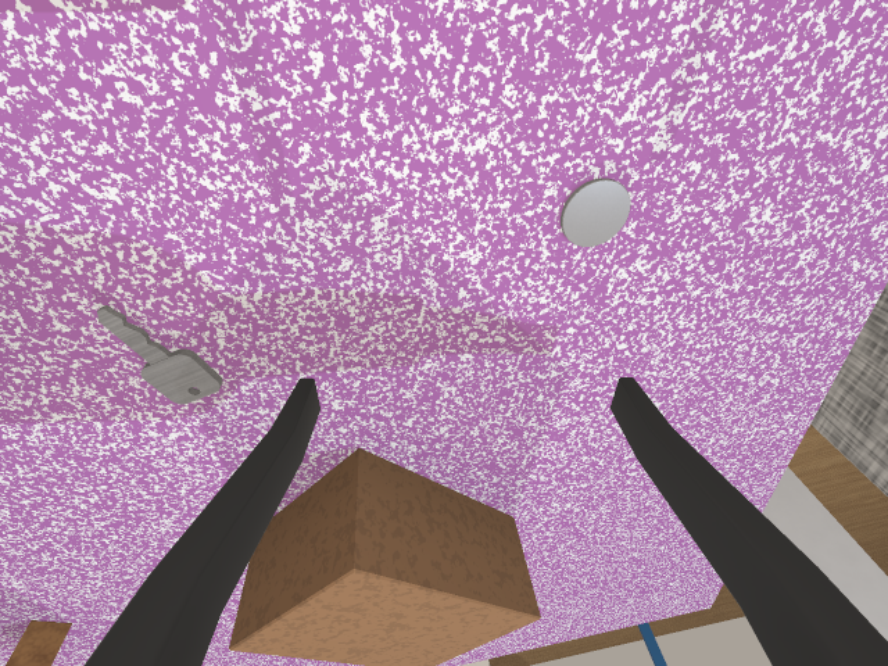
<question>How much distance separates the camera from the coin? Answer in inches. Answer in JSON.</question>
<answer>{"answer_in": 4.9}</answer>
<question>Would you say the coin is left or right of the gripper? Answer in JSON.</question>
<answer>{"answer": "right"}</answer>
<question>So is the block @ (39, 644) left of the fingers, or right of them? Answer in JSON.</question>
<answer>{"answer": "left"}</answer>
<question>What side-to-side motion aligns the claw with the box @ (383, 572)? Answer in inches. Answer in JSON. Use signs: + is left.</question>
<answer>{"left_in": 1.2}</answer>
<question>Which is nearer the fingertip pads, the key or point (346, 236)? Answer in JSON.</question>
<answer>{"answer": "point (346, 236)"}</answer>
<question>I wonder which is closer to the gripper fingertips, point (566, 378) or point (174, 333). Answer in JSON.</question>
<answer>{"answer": "point (566, 378)"}</answer>
